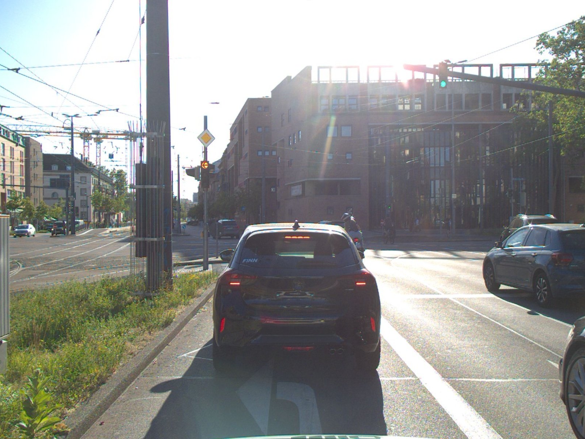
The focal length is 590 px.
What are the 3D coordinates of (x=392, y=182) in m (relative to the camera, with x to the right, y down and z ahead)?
(11.33, -4.01, 66.41)

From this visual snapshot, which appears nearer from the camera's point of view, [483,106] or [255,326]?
[255,326]

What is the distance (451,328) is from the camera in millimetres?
8408

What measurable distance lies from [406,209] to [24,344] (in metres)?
68.3

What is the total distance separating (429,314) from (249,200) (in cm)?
7017

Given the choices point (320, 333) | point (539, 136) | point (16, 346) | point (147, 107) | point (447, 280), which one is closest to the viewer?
point (320, 333)

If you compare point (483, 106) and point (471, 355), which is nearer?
point (471, 355)

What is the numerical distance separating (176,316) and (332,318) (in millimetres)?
3682

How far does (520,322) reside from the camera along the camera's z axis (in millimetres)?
8846

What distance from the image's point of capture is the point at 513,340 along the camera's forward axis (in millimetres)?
7556

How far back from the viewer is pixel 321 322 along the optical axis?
545cm

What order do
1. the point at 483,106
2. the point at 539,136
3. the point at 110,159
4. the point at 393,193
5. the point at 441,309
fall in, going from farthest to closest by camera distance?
the point at 483,106 > the point at 393,193 > the point at 539,136 > the point at 110,159 > the point at 441,309

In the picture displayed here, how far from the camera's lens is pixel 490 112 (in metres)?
75.3

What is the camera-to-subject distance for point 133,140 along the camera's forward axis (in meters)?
10.8

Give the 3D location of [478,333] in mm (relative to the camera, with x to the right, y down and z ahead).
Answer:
(2527, 1485, 7993)

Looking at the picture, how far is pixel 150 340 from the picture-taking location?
7086 mm

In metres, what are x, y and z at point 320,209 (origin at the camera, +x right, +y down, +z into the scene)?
(3.61, -1.20, 74.96)

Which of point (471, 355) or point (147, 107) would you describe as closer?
point (471, 355)

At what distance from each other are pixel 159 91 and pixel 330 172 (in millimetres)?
64313

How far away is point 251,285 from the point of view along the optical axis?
223 inches

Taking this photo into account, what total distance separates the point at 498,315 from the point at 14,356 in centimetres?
706

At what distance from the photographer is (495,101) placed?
75.2 meters

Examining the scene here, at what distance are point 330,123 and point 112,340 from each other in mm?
69748
